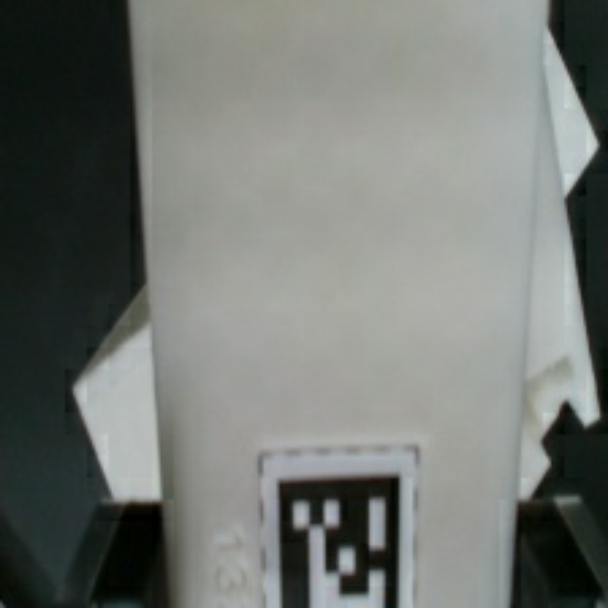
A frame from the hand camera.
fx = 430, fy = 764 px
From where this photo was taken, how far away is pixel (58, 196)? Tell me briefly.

Around 24.2 cm.

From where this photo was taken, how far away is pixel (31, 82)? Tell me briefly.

Around 23.1 cm.

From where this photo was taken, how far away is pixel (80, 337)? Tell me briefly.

Around 25.6 cm.

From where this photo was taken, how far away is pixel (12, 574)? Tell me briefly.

Around 28.8 cm.

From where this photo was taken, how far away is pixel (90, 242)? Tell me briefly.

Around 24.5 cm.

